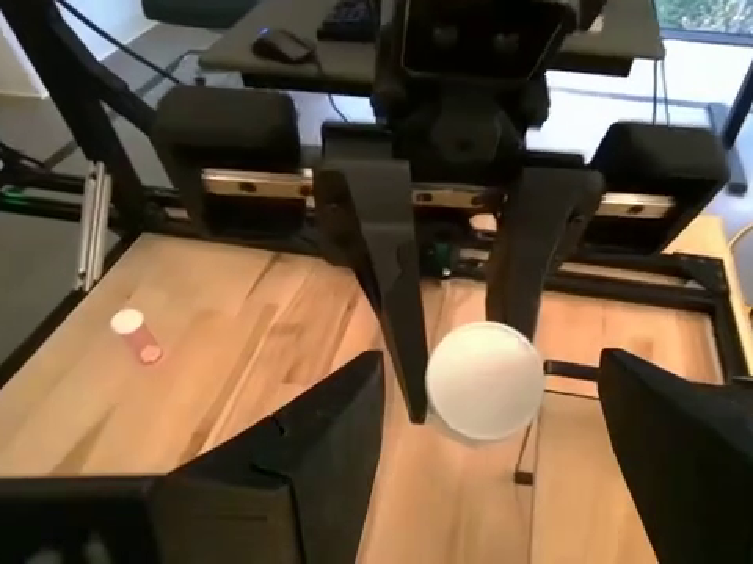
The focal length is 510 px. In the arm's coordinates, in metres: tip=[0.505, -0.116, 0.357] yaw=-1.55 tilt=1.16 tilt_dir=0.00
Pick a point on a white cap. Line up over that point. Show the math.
White cap: pixel (485, 365)
Going straight down, the gripper lands at: (500, 372)
Offset right in the picture ≈ -0.003 m
Offset up in the picture ≈ 0.001 m
Picture right, in the arm's axes = (cos(yaw), sin(yaw)) = (cos(-1.55), sin(-1.55)) = (0.021, -1.000)
Picture up, in the arm's axes = (-sin(yaw), cos(yaw)) = (1.000, 0.021)
Move = offset right × picture right + offset up × picture up = -0.003 × (0.021, -1.000) + 0.001 × (1.000, 0.021) = (0.001, 0.003) m
New position = tip + move = (0.505, -0.116) + (0.001, 0.003) = (0.506, -0.113) m
Distance to move = √(0.001² + 0.003²) = 0.003 m
Lined up already (within 0.02 m)? 0.003 < 0.02, so yes
